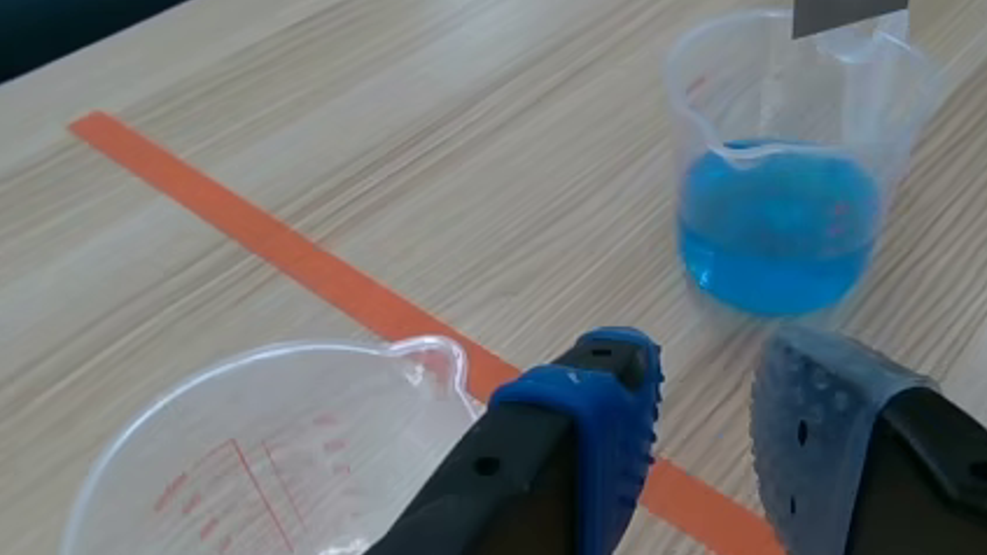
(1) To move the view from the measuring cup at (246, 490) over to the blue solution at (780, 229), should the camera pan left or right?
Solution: Right.
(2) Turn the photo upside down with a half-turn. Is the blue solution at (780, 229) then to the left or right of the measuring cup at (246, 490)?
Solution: Left.
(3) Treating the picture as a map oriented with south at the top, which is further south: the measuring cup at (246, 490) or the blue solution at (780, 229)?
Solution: The blue solution.
